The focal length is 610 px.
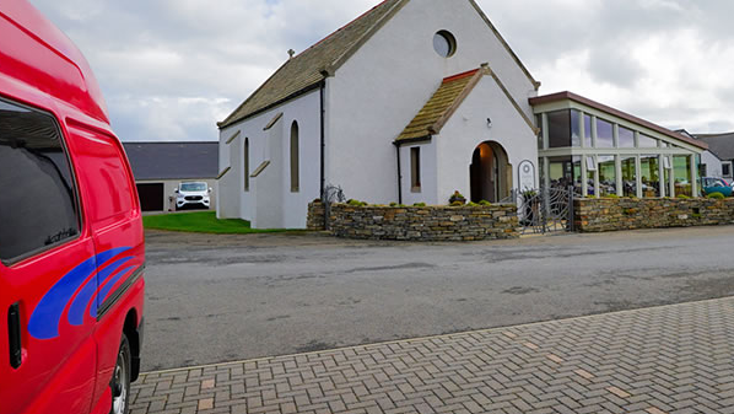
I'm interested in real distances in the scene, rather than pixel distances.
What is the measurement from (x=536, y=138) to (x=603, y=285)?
14.3 metres

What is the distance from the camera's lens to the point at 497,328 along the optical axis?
673cm

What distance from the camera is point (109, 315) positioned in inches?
157

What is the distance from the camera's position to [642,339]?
5.84 metres

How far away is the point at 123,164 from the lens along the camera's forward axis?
5.59 metres

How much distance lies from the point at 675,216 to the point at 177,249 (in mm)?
16369

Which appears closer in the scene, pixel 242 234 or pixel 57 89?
pixel 57 89

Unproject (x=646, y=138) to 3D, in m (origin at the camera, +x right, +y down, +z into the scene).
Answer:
(11.91, -2.93, 24.28)

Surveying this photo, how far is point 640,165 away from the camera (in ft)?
79.1

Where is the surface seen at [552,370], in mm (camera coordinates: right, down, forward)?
(1613, 1407, 5129)

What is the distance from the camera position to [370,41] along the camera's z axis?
22.2m

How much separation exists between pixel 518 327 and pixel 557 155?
18037 mm

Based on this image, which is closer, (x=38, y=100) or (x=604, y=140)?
(x=38, y=100)

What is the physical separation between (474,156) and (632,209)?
6883 mm

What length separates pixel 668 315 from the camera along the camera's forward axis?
6824mm

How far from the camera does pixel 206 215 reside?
34656mm

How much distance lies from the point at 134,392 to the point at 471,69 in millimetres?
21006

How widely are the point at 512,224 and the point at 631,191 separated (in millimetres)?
9191

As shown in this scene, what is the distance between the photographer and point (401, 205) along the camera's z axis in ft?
58.3

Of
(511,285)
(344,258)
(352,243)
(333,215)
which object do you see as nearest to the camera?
(511,285)

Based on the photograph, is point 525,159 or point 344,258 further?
point 525,159

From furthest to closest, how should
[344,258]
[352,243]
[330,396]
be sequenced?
[352,243]
[344,258]
[330,396]

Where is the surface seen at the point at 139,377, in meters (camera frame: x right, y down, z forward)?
(-1.90, 1.46, 5.80)
